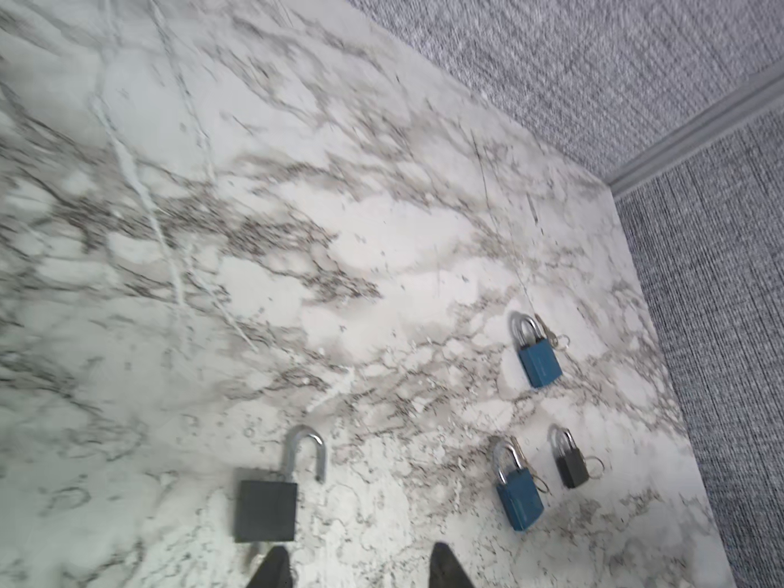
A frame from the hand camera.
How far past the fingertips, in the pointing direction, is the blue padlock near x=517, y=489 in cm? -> Roughly 16.4 centimeters.
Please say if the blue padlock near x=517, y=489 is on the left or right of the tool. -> Right.
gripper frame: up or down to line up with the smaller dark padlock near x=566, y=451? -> Down.
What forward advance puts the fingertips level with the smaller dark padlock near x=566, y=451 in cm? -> Roughly 23.0 centimeters.
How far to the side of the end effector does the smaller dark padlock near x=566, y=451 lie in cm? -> 20.9 centimeters right.
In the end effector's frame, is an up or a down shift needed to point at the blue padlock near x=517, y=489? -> Down.
